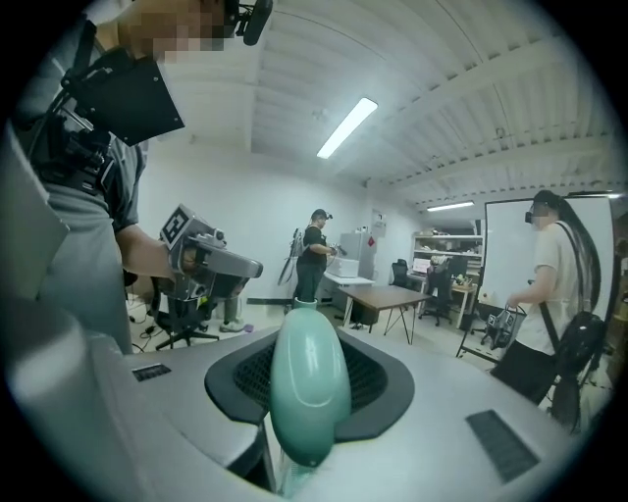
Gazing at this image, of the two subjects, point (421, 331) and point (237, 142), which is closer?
point (421, 331)

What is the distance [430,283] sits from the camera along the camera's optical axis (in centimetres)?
288.4

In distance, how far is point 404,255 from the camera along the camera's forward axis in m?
4.715

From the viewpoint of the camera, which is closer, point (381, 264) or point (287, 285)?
point (287, 285)

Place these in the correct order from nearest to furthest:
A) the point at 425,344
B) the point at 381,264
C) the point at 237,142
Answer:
the point at 425,344 → the point at 237,142 → the point at 381,264

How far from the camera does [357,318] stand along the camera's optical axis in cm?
272.5

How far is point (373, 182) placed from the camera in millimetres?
3988

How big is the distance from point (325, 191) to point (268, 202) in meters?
1.476

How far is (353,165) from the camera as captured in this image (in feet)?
11.455

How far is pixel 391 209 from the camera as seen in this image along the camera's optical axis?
4298mm

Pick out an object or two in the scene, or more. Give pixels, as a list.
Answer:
- handle (308,389)

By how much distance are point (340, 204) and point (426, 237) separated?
3.408 metres

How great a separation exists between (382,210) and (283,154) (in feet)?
10.380

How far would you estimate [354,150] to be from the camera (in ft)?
8.945

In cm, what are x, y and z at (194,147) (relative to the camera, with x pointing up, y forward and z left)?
(232.7, 255.0, 268.8)

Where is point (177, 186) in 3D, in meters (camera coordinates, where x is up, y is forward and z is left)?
(1.328, 2.480, 2.921)

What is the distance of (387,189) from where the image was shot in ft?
13.814

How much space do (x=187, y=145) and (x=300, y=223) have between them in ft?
11.056
